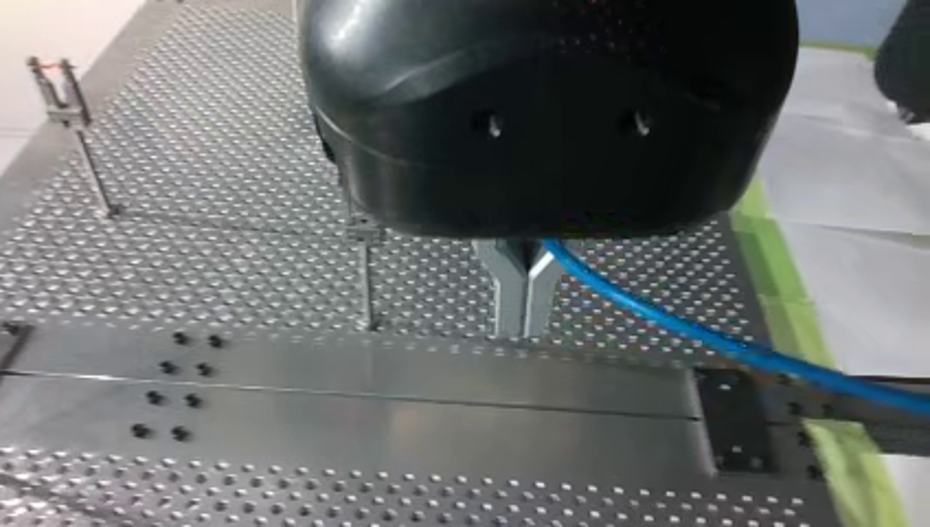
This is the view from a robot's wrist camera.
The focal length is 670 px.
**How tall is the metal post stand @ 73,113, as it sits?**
16.4 centimeters

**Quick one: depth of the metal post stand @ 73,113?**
58.5 centimeters

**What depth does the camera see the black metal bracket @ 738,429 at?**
54.8 centimeters

